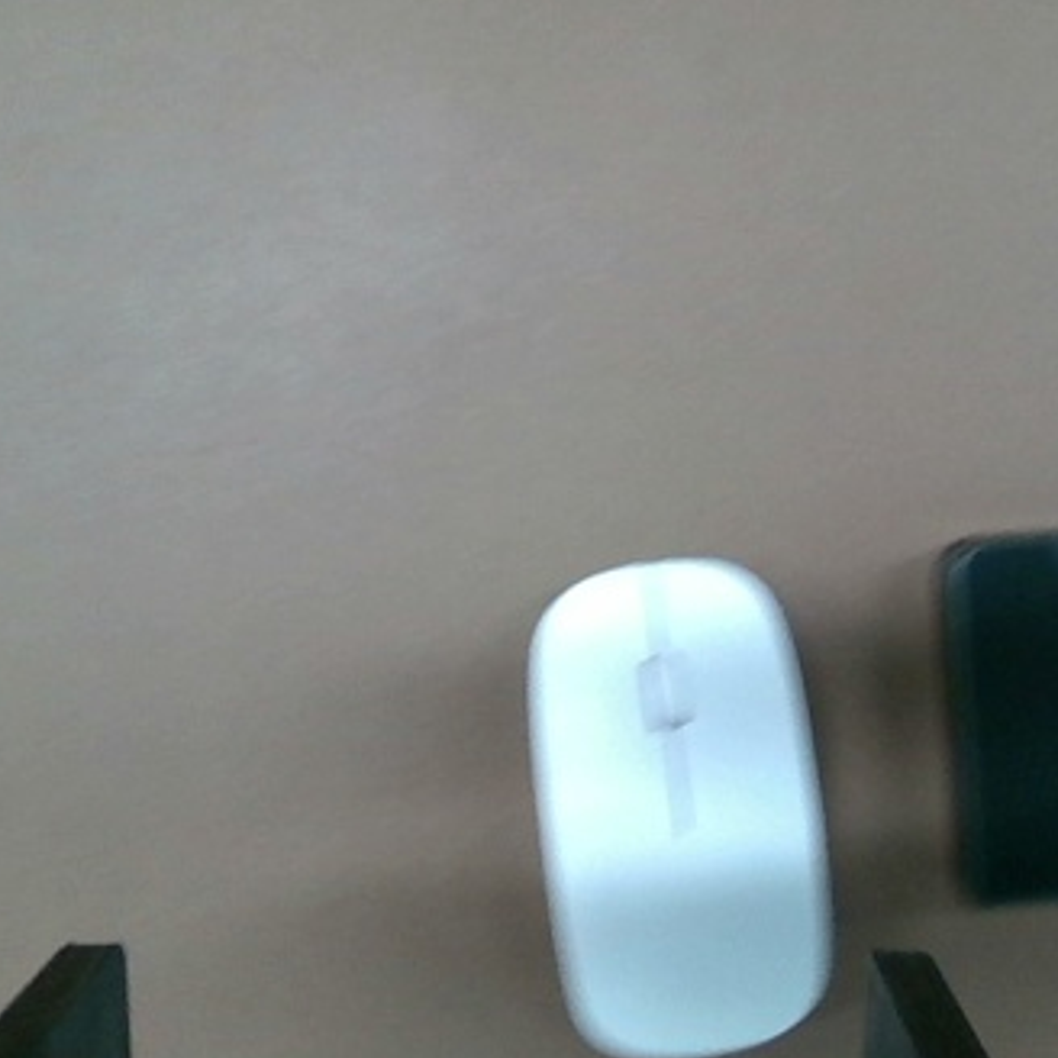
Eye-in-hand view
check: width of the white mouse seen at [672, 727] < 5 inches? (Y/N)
Y
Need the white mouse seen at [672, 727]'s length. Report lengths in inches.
4.4
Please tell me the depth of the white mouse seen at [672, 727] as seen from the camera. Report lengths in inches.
10.8
